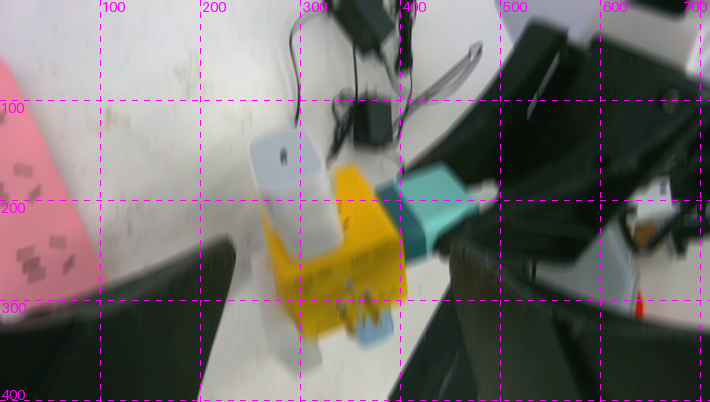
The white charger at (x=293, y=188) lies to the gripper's left.
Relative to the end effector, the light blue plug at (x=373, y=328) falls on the right.
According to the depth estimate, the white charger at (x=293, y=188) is 13.3 centimetres from the camera.
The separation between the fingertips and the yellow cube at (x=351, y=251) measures 1.2 centimetres.
